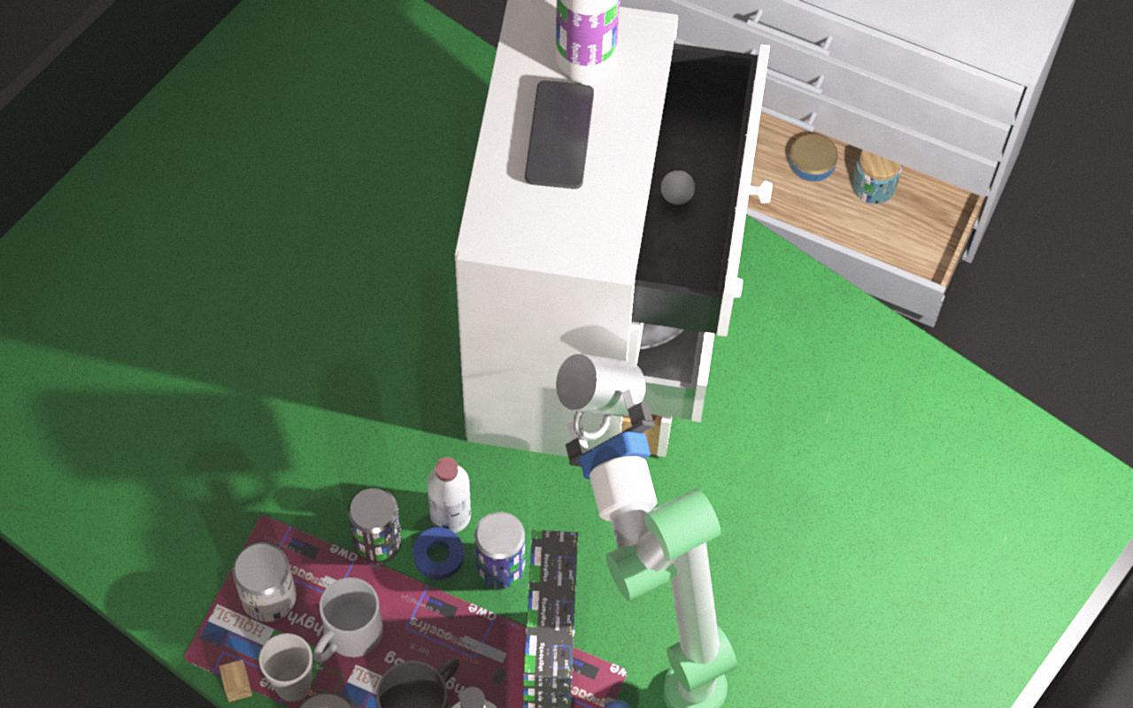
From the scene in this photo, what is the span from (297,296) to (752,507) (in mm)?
721

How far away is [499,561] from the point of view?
9.950ft

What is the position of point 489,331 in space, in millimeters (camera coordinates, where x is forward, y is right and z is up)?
(2907, -98, 28)

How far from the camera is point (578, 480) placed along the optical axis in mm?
3202

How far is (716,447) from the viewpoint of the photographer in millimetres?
3228

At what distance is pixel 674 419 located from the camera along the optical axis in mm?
3245

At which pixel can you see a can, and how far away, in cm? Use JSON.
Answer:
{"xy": [374, 525], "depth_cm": 303.4}

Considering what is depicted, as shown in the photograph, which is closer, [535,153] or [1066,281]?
[535,153]

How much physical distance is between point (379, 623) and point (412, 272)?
561 mm

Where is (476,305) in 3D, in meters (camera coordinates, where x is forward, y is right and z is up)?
(2.849, -0.111, 0.060)

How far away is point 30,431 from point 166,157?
1.550 feet

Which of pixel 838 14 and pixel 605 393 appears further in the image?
pixel 838 14

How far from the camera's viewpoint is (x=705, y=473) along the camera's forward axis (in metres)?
3.210

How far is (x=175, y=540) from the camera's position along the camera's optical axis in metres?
3.154

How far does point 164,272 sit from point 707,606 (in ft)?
3.303

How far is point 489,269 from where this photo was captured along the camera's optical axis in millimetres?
2759

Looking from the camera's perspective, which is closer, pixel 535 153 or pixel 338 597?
pixel 535 153

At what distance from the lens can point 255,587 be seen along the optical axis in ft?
9.864
